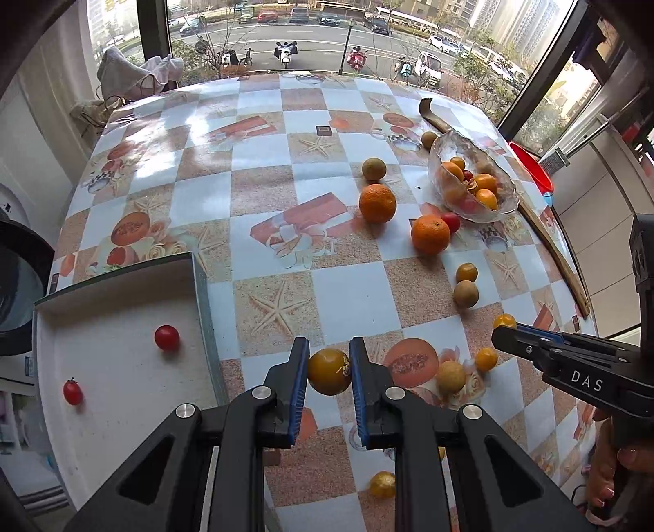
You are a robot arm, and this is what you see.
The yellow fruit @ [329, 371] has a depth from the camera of 0.109 m.
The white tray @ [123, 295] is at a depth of 0.169 m.
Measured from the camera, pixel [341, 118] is 0.304 m away.
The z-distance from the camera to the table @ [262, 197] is 0.232 m.
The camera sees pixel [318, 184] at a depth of 0.248 m.
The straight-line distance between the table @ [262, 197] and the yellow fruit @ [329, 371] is 0.186 m.
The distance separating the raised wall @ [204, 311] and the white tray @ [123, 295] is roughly 0.092 m.
